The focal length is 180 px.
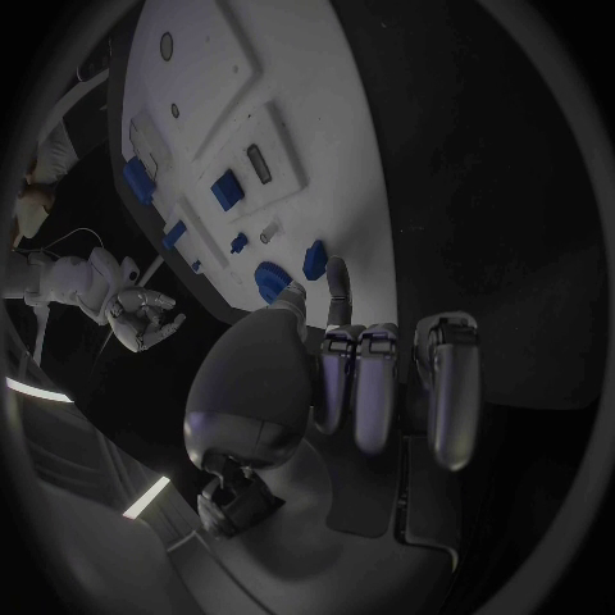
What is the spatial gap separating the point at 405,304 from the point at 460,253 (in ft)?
0.217

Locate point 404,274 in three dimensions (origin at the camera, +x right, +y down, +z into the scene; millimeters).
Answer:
(77, -23, 129)

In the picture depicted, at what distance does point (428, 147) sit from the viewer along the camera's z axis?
6.4 cm

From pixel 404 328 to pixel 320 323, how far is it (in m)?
0.115

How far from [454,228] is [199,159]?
8.81 inches

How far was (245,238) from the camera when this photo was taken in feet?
0.618

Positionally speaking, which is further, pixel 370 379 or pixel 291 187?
pixel 291 187

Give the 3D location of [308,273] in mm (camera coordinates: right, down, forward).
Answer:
(-2, -23, 136)

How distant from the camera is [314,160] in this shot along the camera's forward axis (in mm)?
96

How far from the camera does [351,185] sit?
9.7 centimetres

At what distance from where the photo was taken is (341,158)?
8.8cm

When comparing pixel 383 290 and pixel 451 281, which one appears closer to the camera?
pixel 451 281

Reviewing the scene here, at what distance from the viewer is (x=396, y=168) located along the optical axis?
0.081m

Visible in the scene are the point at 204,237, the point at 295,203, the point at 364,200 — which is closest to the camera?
the point at 364,200

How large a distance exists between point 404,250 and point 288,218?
96 millimetres

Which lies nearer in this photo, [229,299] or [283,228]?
[283,228]

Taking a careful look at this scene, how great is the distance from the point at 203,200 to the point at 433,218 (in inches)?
9.13

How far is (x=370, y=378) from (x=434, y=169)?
3.75 inches

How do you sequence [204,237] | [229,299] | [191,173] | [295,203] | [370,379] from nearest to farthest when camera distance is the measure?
[370,379]
[295,203]
[191,173]
[204,237]
[229,299]

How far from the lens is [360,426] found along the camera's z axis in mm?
61

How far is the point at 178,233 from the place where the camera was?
20.0 cm

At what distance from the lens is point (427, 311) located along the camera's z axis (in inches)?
5.50

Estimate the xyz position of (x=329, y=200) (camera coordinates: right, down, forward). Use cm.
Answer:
(1.4, -6.1, 11.2)
